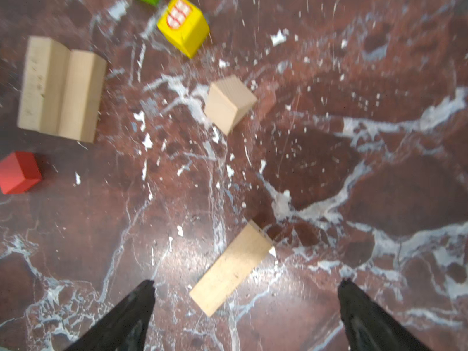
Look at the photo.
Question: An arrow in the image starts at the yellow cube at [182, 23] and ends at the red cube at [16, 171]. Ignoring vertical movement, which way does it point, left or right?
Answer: Left.

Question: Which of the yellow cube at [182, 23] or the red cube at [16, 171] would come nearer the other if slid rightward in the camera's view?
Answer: The red cube.

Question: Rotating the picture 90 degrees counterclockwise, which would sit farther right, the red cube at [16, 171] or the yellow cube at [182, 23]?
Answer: The red cube.

